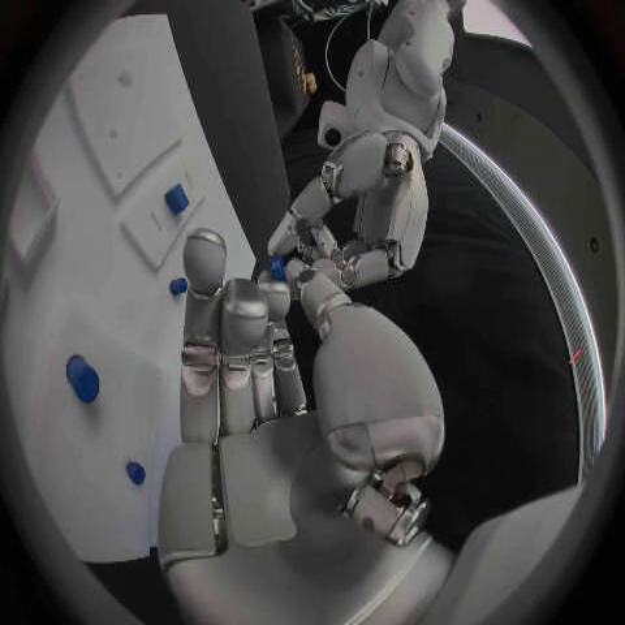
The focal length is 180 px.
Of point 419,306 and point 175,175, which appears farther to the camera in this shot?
point 419,306

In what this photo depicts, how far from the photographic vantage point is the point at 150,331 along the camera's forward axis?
5.02 inches

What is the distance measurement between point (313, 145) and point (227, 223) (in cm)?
172.7

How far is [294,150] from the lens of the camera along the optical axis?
1489 millimetres

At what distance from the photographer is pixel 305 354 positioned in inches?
27.78

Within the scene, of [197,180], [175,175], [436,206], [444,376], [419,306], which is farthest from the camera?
[436,206]

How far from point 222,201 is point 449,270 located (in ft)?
3.186

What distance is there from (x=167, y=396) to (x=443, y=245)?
1152 millimetres

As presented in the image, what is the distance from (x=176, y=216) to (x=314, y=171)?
134.1cm

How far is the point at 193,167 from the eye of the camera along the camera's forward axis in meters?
0.172

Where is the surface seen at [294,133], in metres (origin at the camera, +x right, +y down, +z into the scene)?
(-0.166, -1.748, 1.734)

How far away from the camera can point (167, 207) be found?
138mm

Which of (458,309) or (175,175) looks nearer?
(175,175)

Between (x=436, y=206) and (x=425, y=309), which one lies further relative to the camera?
(x=436, y=206)

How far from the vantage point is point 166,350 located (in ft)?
0.479

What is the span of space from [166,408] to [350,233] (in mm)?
937

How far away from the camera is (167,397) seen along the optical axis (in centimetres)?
14.0

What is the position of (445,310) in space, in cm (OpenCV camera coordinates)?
(60.6, -0.6, 64.2)

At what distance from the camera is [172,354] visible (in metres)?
0.154

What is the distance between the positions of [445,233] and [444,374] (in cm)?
67.7

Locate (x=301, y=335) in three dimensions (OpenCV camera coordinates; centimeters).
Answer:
(-3.0, 7.8, 74.2)

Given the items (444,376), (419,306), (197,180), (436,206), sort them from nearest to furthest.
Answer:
(197,180)
(444,376)
(419,306)
(436,206)

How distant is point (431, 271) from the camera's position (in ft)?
2.404
